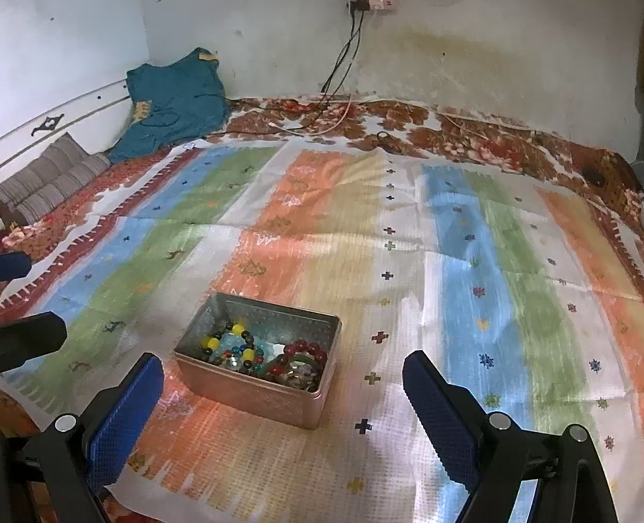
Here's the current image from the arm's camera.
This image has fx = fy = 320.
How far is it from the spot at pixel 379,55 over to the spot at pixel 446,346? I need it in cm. 99.7 centimetres.
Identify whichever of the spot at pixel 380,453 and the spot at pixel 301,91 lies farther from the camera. The spot at pixel 301,91.
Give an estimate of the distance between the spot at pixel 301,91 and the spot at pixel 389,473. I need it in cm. 119.3 centimetres.
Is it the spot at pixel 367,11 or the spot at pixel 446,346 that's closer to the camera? The spot at pixel 446,346.
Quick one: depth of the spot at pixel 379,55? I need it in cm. 91.9 centimetres.
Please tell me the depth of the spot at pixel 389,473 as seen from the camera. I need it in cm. 21.8 centimetres.
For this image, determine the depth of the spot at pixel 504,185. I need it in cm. 69.6 centimetres.
